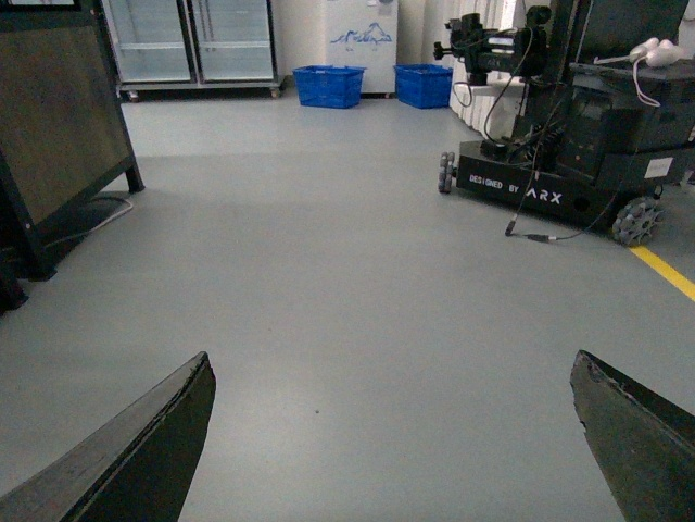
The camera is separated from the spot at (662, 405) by 0.078 metres.
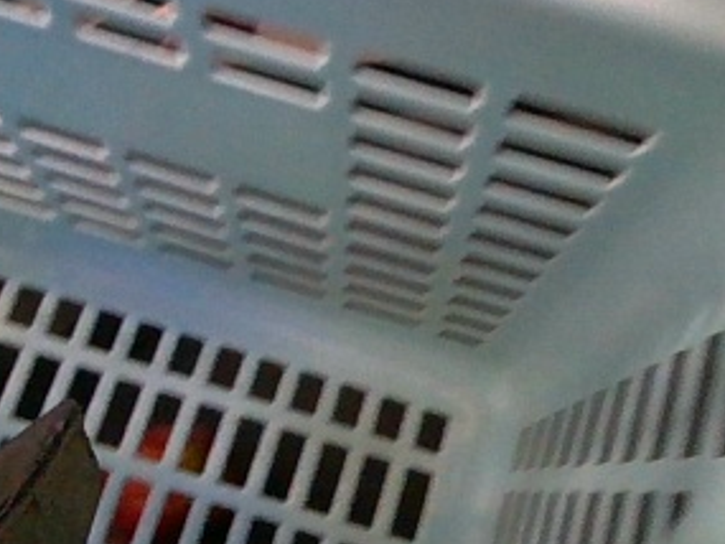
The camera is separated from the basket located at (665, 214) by 0.195 metres.
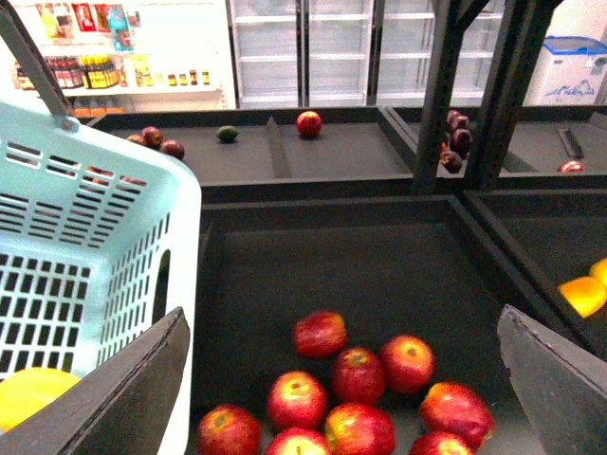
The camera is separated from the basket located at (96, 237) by 0.429 metres.
